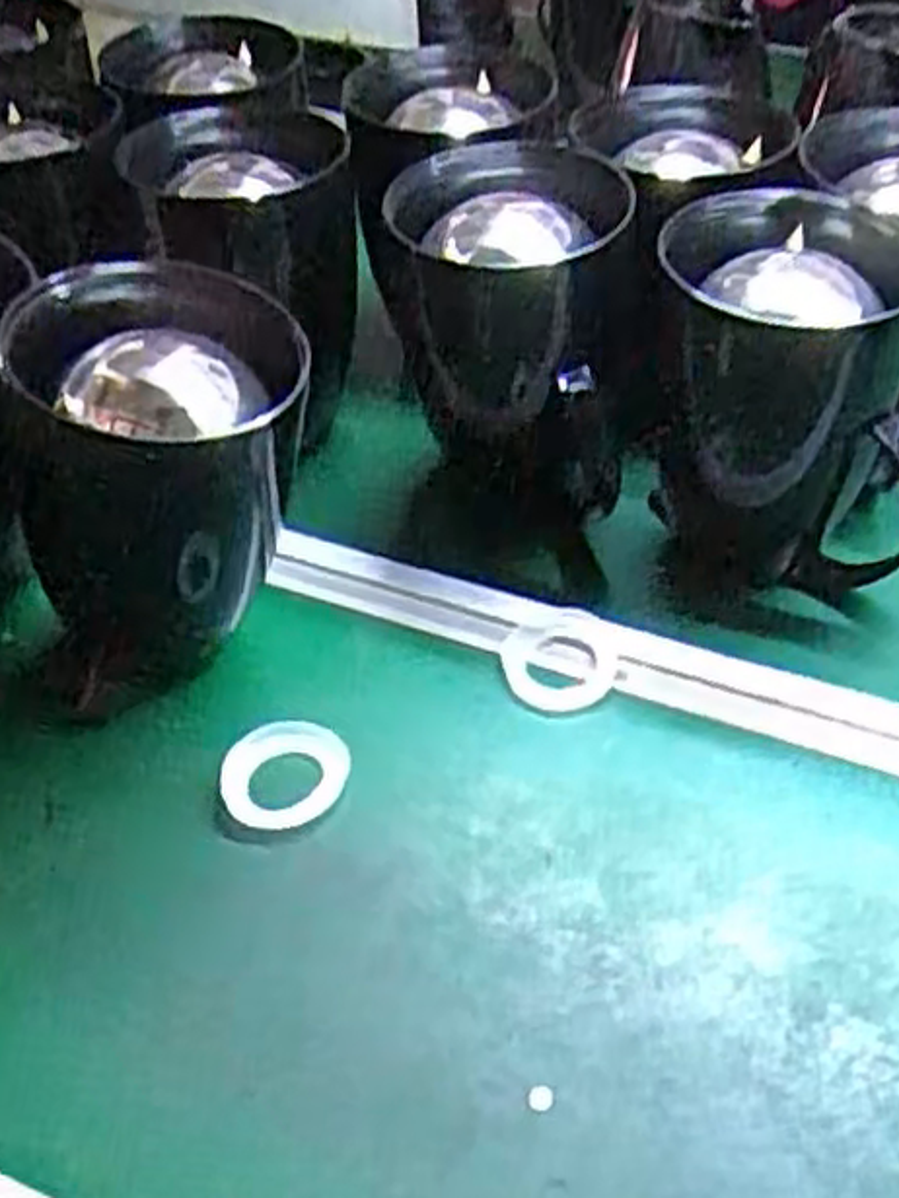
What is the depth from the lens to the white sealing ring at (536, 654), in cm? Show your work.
Edge pixels: (499, 666), (619, 666)
True size across the line of sight: about 6.3 cm
Size in pixels = 619 - 499 = 120 px
Focal length: about 1280 px
Distance = focal length * true size / size in pixels = 1280 * 6.3 / 120 = 67.2 cm
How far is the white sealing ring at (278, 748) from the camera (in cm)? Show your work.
Edge pixels: (217, 777), (349, 776)
True size across the line of sight: about 6.3 cm
Size in pixels = sqrt((349 - 217)^2 + (777 - 776)^2) = 132 px
Distance = focal length * true size / size in pixels = 1280 * 6.3 / 132 = 61.1 cm
